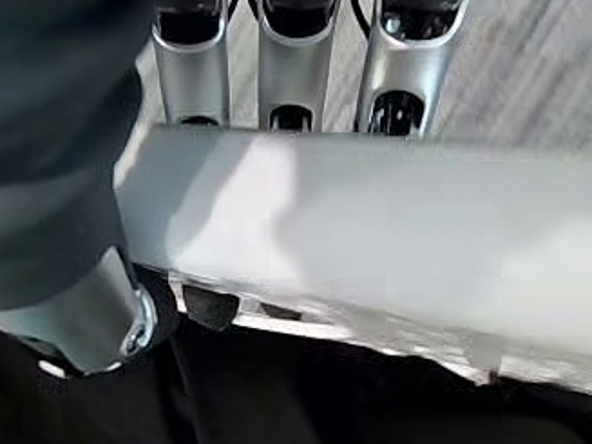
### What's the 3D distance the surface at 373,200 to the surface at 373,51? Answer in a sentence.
The vector from the surface at 373,200 to the surface at 373,51 has a length of 4.7 centimeters.

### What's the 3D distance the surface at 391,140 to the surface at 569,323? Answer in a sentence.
The vector from the surface at 391,140 to the surface at 569,323 has a length of 3.3 centimeters.

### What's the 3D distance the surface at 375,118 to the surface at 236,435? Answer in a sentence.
The vector from the surface at 375,118 to the surface at 236,435 has a length of 9.7 centimeters.

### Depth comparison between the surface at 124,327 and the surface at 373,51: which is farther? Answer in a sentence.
Measured from the camera, the farther of the surface at 124,327 and the surface at 373,51 is the surface at 373,51.

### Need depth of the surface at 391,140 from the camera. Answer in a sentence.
The scene depth at the surface at 391,140 is 8.2 centimeters.

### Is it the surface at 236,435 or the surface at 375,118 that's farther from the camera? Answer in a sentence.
Looking at the surface at 236,435 and the surface at 375,118, the one further back is the surface at 236,435.

